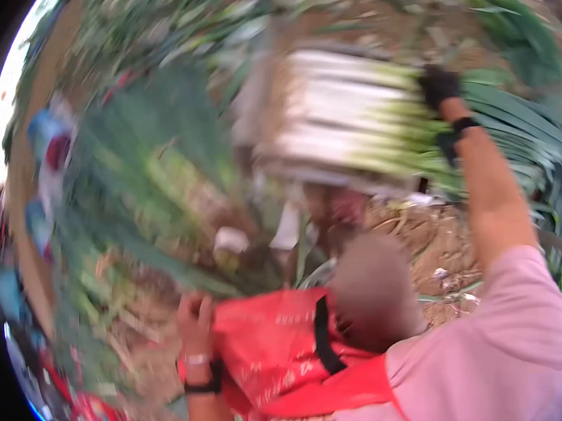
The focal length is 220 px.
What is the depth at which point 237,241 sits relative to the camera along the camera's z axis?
624 millimetres

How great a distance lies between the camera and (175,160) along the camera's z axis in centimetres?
65.7

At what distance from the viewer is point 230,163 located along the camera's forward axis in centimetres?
67.3

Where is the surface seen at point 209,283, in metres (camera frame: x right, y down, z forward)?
(-0.248, 0.248, 0.702)

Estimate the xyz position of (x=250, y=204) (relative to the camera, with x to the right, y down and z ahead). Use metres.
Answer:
(-0.092, -0.016, 0.660)

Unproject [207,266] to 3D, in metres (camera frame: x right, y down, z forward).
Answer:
(-0.240, 0.183, 0.682)

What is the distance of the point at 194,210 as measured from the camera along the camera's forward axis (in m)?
0.634

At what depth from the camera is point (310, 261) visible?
65.5 cm

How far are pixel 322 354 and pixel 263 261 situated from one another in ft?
1.294

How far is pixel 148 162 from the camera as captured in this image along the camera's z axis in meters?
0.625

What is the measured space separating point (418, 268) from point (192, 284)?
0.808 meters

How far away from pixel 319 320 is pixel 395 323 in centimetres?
16.2

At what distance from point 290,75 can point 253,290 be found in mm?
604

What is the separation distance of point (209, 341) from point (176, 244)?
444 millimetres

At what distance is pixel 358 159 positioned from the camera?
453 mm

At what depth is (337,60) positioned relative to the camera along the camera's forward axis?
0.384 m

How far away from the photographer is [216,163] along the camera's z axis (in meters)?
0.675
